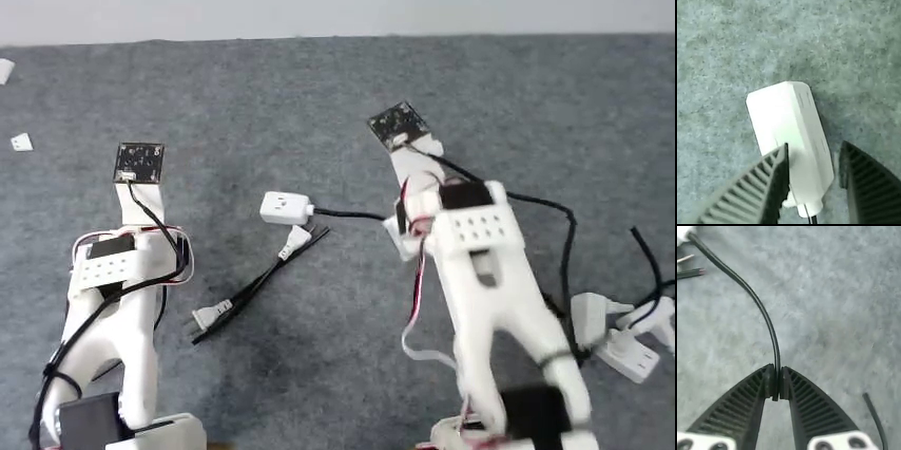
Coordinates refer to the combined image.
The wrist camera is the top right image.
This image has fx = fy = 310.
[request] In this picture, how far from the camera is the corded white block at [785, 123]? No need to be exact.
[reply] 13 centimetres
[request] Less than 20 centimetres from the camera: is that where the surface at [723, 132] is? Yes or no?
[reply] yes
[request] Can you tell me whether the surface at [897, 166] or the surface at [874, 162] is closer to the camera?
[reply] the surface at [874, 162]
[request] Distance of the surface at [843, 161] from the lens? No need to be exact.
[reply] 12 centimetres
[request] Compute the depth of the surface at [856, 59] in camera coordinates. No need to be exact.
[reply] 15 centimetres
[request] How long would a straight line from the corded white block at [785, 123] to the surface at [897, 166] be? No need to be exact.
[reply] 6 centimetres
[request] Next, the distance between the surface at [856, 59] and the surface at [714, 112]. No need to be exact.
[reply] 7 centimetres
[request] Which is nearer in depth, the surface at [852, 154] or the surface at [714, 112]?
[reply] the surface at [852, 154]
